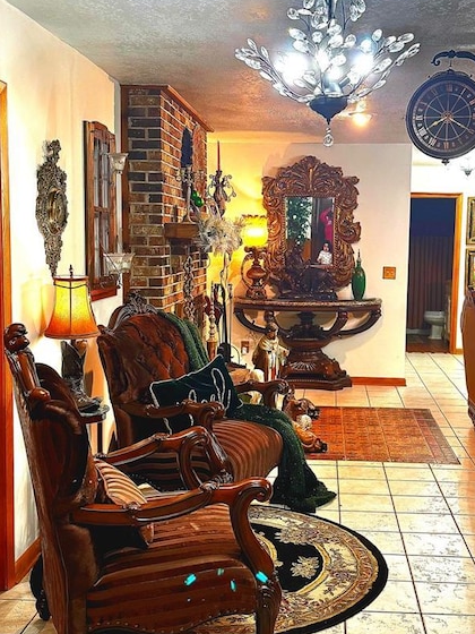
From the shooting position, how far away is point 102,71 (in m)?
4.41

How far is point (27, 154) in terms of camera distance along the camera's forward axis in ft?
11.1

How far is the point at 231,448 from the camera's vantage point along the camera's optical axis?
3675 mm

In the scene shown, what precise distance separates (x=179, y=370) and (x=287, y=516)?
0.97 m

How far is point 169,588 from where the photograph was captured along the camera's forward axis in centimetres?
250

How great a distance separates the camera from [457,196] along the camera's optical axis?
9.43 m

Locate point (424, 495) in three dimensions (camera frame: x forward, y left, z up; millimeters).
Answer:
(4332, -1055, -1004)

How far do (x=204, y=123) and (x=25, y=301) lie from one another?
342 centimetres

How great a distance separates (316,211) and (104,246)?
3525 mm

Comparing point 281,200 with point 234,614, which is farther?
point 281,200

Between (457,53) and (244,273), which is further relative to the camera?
(244,273)

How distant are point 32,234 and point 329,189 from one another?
456cm

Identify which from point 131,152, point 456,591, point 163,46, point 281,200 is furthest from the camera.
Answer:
point 281,200

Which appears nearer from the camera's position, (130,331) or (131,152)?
(130,331)

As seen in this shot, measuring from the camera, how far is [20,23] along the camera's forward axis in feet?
10.7

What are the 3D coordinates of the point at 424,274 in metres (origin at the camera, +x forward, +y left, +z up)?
(11.49, -2.80, 0.63)

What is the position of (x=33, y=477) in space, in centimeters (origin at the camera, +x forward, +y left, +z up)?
(247, 64, -50)

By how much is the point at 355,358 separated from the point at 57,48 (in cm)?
480

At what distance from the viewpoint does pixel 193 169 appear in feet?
19.5

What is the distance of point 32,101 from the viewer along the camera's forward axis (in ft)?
11.3

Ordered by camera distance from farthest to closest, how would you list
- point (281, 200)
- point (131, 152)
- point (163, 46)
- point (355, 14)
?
point (281, 200) > point (131, 152) > point (163, 46) > point (355, 14)

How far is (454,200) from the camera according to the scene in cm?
1057

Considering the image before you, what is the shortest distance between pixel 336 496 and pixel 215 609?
1887mm
